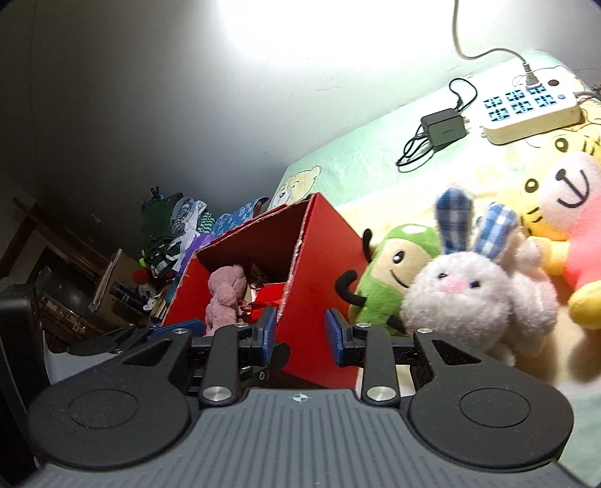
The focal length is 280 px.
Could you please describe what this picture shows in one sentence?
A black robotic gripper is in front of an open box and several soft toys on a cloth-covered surface, with a power strip and a charger behind them.
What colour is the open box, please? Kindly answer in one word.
Red
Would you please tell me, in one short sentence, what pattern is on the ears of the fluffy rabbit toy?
The ears have a blue and white checked pattern.
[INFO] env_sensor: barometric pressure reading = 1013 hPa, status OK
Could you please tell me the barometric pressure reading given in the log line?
It is 1013 hPa.
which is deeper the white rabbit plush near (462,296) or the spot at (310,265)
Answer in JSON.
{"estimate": "spot at (310,265)"}
